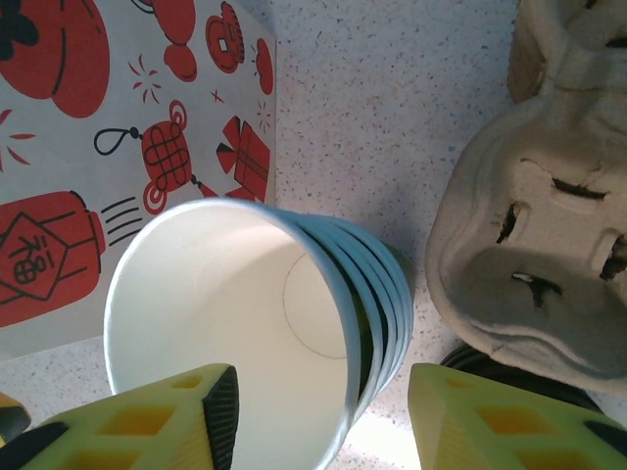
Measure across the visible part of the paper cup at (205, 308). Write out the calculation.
Actual size ≈ 8.4 cm
Edge pixels: (124, 255), (355, 406)
Size in pixels = sqrt((355 - 124)^2 + (406 - 255)^2) = 276 px
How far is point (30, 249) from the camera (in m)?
0.14
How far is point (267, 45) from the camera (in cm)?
30.2
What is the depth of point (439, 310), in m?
0.16
